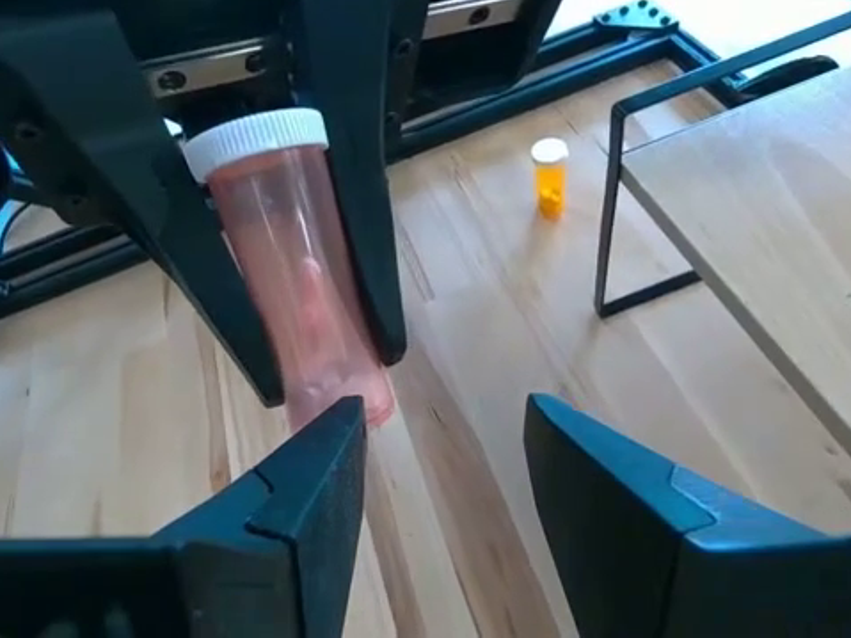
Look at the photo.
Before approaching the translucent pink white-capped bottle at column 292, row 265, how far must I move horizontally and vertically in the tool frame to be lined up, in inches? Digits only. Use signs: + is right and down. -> -1.2, -1.0
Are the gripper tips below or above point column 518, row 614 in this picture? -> above
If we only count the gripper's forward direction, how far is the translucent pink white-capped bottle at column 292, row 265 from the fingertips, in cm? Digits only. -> 1.3
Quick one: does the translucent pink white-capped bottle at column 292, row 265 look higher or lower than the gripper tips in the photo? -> higher
